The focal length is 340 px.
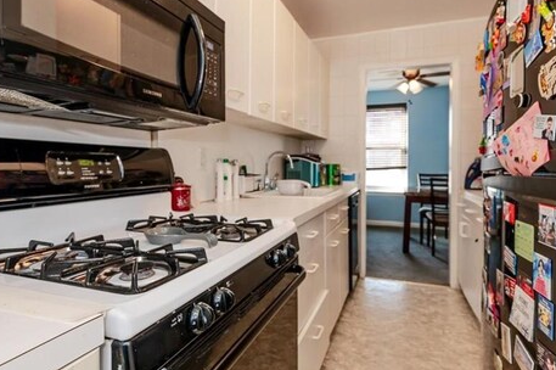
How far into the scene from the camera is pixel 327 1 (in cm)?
248

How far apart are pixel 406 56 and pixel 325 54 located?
78 centimetres

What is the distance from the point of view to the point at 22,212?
919mm

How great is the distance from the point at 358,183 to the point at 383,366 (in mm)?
1632

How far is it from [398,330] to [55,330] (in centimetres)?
221

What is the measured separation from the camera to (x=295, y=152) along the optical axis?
3183 millimetres

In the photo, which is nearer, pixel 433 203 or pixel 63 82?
pixel 63 82

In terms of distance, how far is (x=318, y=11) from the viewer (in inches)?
105

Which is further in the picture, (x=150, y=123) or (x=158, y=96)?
(x=150, y=123)

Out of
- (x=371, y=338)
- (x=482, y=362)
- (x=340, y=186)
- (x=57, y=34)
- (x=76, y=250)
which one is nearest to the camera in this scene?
(x=57, y=34)

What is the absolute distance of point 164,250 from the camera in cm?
82

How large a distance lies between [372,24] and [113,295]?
303cm

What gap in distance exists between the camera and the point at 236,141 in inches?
84.2

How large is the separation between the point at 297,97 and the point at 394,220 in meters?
3.80

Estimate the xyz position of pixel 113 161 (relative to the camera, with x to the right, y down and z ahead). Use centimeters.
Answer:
(-54, -8, 116)

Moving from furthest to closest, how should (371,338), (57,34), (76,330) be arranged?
(371,338) > (57,34) > (76,330)

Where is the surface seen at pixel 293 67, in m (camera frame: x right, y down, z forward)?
(0.11, -0.79, 2.21)

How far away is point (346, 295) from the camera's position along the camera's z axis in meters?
2.51

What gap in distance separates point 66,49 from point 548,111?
1.05m

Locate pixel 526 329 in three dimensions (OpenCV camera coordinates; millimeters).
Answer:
(644, 370, 856)

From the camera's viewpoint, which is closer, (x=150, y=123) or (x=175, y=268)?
(x=175, y=268)

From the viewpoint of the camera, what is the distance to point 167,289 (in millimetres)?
605

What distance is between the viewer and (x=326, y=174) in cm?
293
